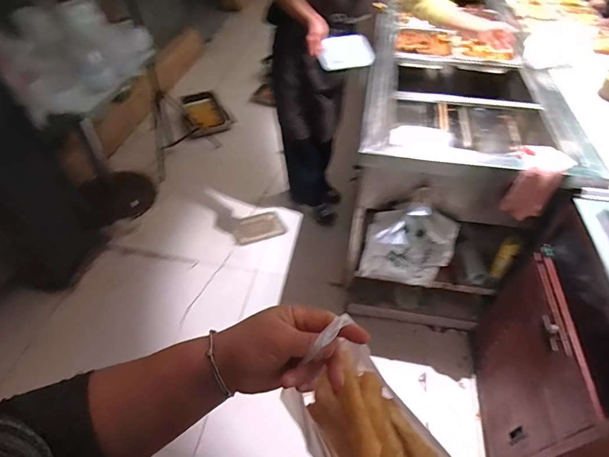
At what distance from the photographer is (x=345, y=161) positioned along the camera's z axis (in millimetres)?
1926

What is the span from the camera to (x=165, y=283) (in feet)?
5.75

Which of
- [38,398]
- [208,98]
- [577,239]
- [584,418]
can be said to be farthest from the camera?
[208,98]

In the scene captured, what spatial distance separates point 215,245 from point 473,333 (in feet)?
4.03

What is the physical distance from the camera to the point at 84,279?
5.318 feet

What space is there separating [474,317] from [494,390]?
0.31 m

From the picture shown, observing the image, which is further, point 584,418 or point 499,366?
point 499,366

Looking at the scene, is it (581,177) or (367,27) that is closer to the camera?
(581,177)

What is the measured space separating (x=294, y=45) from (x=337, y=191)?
81.4 cm

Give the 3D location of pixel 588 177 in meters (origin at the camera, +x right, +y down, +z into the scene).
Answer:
(0.774, -0.139, 0.986)

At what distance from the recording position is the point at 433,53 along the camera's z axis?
1.56m

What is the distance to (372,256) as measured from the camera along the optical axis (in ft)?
4.04

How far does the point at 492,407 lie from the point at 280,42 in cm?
156.2

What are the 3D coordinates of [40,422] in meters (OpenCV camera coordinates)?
(-0.225, 0.165, 0.318)

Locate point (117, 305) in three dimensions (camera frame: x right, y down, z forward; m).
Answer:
(-0.841, 0.347, 1.675)

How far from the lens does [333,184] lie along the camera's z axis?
2018mm

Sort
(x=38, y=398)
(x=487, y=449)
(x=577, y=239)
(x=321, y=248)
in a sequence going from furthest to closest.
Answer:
(x=321, y=248), (x=487, y=449), (x=577, y=239), (x=38, y=398)

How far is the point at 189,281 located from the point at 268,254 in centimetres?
41.2

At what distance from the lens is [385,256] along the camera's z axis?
123.0cm

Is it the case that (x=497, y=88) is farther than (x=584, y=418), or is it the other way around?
(x=497, y=88)

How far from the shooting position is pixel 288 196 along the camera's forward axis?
2018mm

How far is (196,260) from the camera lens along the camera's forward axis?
70.90 inches

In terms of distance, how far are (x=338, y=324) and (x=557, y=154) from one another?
3.207 feet
